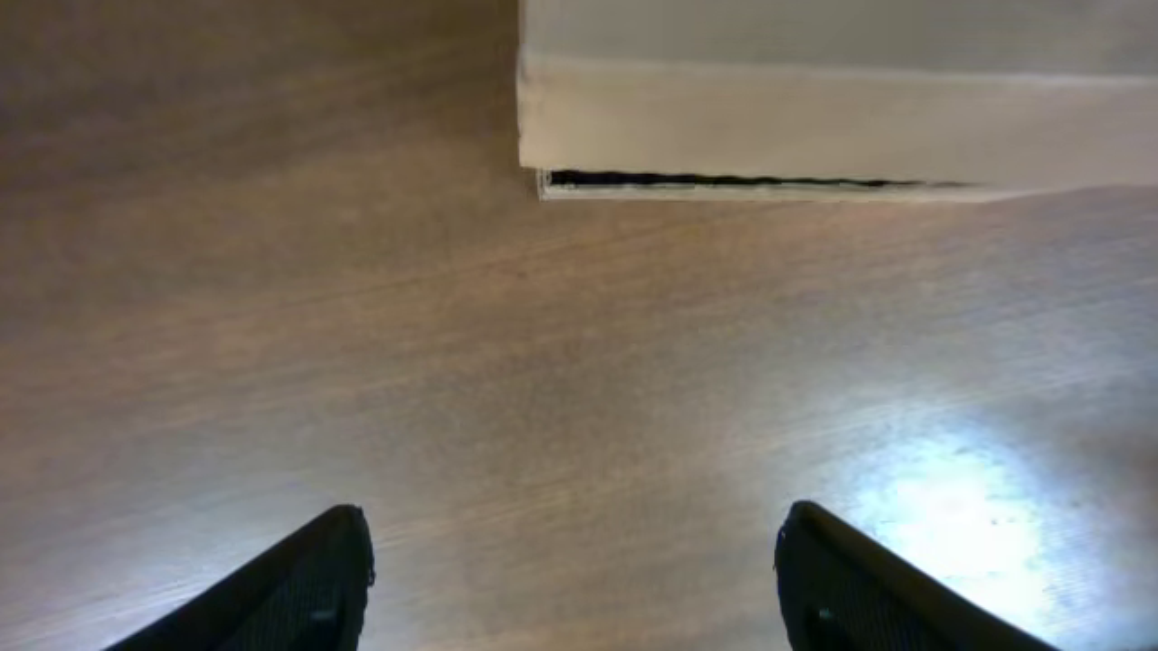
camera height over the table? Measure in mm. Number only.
252
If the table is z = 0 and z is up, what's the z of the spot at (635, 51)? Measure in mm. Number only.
138
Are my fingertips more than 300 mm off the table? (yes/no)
no
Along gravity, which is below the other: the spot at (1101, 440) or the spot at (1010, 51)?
spot at (1101, 440)
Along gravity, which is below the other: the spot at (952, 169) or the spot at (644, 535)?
spot at (644, 535)
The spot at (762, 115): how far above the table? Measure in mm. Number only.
126
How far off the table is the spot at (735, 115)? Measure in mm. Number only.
126
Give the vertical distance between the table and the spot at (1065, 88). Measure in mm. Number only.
136
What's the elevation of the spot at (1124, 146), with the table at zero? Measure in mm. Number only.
119
